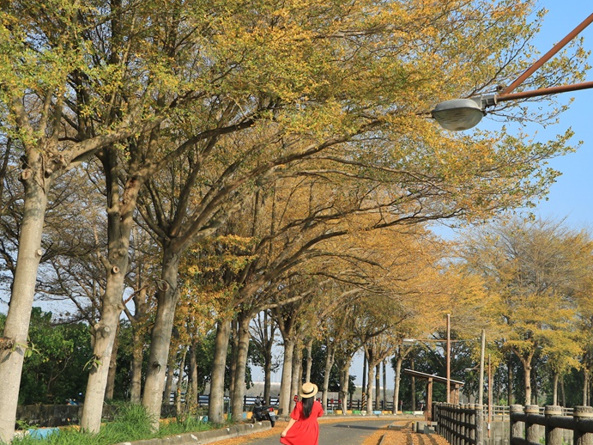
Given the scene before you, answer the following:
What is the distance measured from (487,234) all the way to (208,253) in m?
30.7

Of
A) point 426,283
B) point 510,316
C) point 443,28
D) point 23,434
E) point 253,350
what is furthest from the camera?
point 253,350

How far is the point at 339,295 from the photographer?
35.4 metres

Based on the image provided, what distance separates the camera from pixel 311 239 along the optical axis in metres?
26.5

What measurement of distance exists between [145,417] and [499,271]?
3847 cm

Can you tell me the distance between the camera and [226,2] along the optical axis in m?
14.0

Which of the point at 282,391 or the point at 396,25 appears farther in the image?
the point at 282,391

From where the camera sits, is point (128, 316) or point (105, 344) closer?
point (105, 344)

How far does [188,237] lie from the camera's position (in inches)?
763

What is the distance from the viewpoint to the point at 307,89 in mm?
14513

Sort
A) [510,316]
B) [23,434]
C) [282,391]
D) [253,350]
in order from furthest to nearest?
[253,350] > [510,316] > [282,391] > [23,434]

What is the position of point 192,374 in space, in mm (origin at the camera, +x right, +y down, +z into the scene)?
(-5249, 7667, 38102)

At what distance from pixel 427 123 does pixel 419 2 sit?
8.26ft

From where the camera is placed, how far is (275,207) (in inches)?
1083

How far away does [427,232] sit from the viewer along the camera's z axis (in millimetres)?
26206

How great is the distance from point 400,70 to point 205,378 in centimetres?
5533

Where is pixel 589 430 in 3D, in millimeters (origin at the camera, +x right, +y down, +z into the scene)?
(2672, 1900, 6779)

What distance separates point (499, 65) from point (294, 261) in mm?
11114

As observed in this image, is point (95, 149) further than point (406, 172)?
No

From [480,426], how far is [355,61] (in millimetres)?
8262

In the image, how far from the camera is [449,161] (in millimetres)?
16146

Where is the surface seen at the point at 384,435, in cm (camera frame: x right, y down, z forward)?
(317, 764, 2682)

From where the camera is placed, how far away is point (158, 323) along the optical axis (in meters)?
19.6
